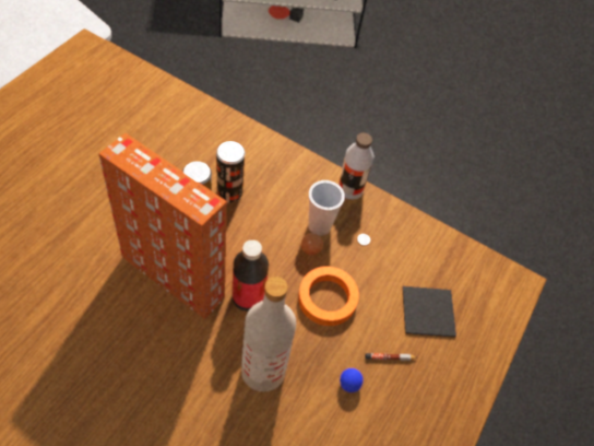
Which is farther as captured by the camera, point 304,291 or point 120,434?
point 304,291

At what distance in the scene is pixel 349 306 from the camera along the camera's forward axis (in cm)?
119.1

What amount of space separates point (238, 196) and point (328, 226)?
191mm

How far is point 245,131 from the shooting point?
1430 millimetres

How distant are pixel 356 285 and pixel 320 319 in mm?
97

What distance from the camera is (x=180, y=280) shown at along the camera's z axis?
3.678 ft

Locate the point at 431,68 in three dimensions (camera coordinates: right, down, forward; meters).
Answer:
(0.575, -0.658, 2.735)

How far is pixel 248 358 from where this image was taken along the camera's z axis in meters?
1.03

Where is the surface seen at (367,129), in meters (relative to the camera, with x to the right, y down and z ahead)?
(0.273, -0.361, 2.502)

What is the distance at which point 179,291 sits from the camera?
1160mm

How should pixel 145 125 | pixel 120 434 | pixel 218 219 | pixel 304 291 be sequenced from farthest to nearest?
pixel 145 125, pixel 304 291, pixel 120 434, pixel 218 219

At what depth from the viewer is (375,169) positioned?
2394mm

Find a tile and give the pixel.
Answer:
(428,312)

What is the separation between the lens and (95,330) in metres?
1.15

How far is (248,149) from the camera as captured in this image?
1.40 meters

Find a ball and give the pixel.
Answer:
(351, 380)

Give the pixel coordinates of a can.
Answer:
[229,172]

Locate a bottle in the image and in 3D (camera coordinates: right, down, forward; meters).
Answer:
[356,167], at (0.117, -0.108, 1.270)

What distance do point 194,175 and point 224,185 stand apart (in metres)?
0.10

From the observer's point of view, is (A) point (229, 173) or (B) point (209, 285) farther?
(A) point (229, 173)

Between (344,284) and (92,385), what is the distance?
46.8cm
